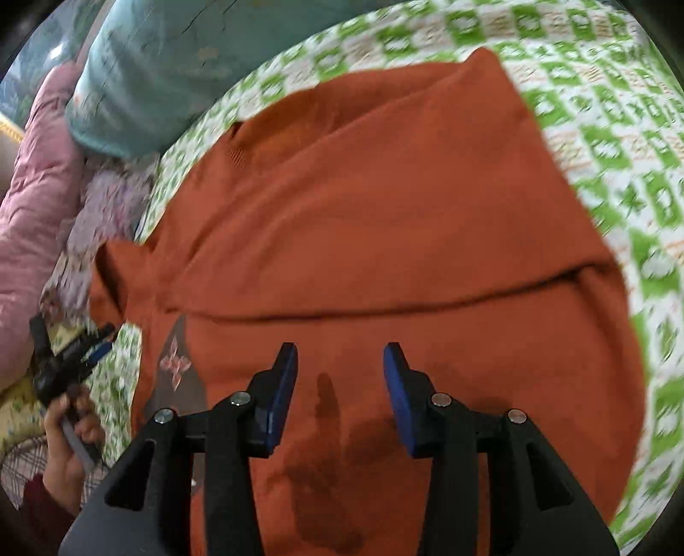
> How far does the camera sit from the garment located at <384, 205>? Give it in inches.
6.7
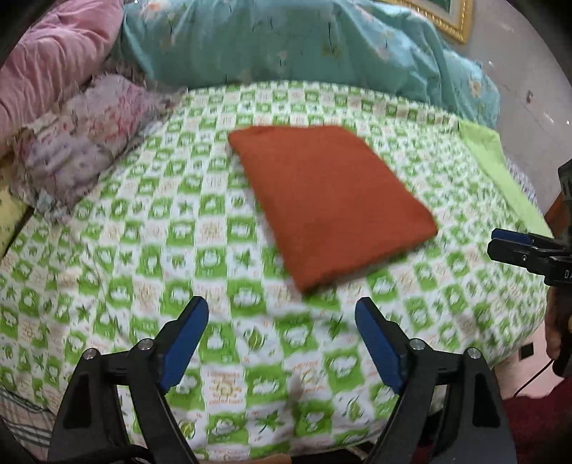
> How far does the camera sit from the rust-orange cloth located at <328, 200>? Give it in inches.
10.8
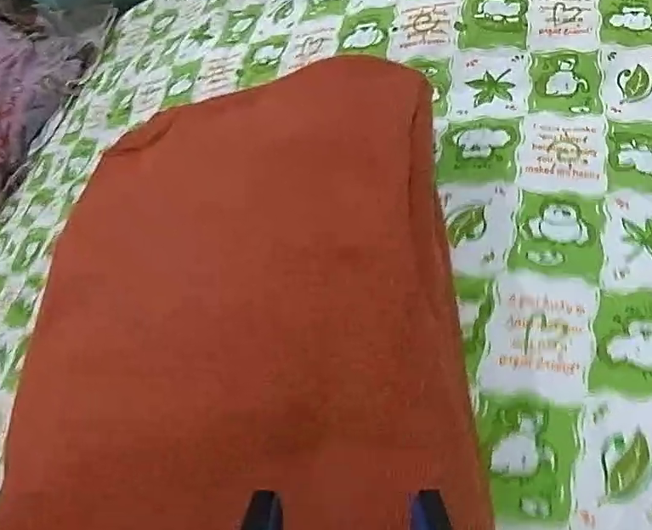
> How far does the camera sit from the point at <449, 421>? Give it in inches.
5.6
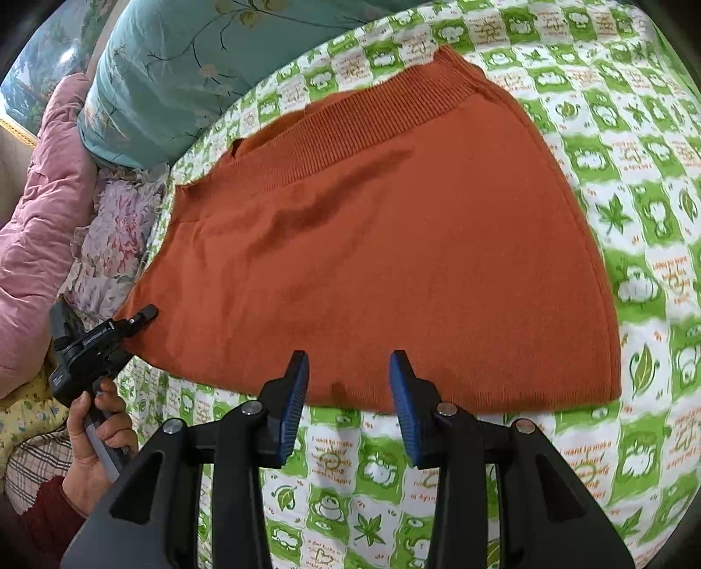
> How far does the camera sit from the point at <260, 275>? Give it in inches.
9.2
